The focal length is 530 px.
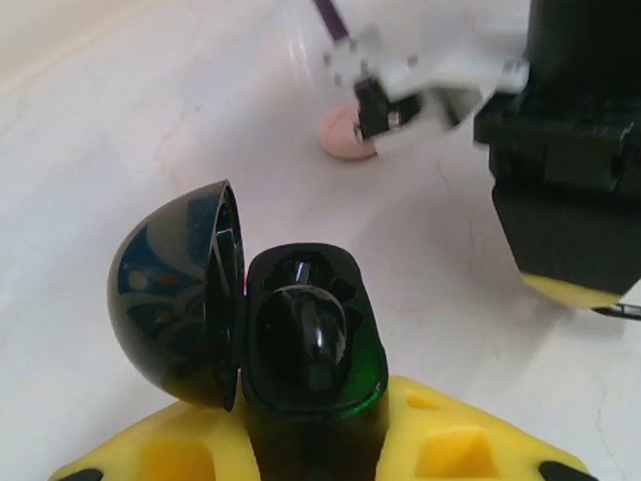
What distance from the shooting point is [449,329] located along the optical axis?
0.25 metres

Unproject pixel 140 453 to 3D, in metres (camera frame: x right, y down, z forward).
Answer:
(-0.023, 0.027, 0.067)

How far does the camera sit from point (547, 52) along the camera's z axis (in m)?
0.17

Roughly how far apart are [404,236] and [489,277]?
0.170ft

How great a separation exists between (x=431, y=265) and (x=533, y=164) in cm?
10.7

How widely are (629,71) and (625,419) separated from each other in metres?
0.14

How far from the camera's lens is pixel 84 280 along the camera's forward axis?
309 mm

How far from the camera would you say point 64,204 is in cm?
36.4

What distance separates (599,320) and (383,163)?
15.8 centimetres

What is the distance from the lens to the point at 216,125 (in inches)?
15.90

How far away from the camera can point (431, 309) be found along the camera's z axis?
25.9 cm

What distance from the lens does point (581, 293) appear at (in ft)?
0.64

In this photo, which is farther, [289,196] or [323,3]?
[289,196]

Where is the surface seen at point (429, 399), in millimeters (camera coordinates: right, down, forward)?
(16, 24, 80)

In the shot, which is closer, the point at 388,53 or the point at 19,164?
the point at 388,53

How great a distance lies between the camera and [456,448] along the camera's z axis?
0.07m

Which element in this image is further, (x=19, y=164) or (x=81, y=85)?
(x=81, y=85)
